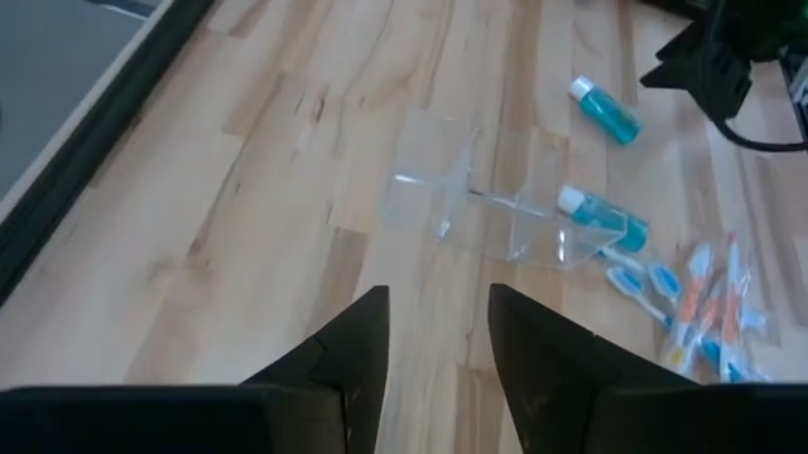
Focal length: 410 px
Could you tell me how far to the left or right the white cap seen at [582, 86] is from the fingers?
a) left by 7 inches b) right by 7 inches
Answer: b) right by 7 inches
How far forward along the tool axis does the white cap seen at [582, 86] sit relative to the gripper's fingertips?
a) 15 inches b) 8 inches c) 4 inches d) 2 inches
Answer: a) 15 inches
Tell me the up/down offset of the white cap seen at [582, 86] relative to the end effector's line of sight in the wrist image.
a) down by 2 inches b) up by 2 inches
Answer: b) up by 2 inches
